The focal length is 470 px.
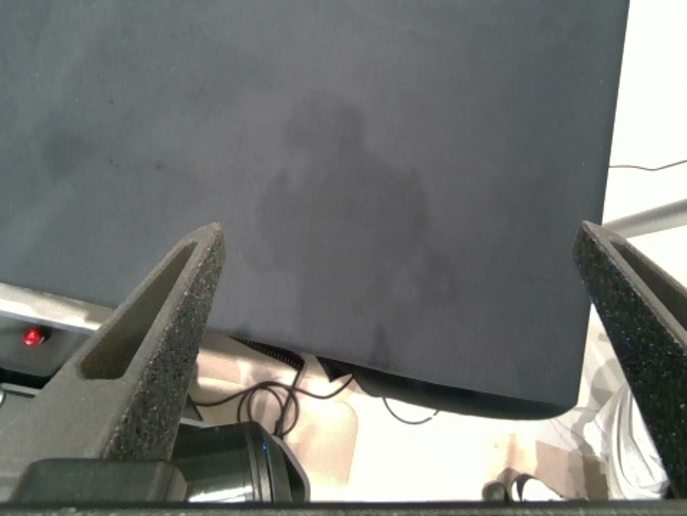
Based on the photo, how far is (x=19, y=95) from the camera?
331 mm

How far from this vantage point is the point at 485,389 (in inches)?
14.15

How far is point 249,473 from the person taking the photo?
209 mm

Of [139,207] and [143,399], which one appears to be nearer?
[143,399]

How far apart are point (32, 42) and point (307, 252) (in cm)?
24.7

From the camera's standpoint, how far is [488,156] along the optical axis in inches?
15.08

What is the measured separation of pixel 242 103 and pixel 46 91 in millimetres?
136

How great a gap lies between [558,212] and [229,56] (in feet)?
0.968

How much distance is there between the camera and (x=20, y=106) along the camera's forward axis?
12.99 inches

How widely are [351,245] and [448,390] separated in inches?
5.77

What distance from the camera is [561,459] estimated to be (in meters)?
1.179

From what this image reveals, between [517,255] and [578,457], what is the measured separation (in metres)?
1.073

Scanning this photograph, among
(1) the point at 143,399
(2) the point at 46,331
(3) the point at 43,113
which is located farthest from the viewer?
(2) the point at 46,331

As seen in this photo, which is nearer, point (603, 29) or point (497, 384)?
point (497, 384)

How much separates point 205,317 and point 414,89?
320mm

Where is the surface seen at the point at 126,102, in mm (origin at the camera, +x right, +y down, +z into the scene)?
(-158, -113, 342)

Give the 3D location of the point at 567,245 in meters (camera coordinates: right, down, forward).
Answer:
(0.189, -0.010, 0.385)

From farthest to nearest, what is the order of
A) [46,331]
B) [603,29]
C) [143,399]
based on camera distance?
[46,331], [603,29], [143,399]

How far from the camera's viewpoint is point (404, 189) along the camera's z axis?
1.207ft

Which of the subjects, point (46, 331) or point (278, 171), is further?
point (46, 331)

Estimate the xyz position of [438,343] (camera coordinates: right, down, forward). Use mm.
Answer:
(74, 66, 357)

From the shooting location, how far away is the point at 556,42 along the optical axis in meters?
0.408

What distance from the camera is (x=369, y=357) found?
348 millimetres
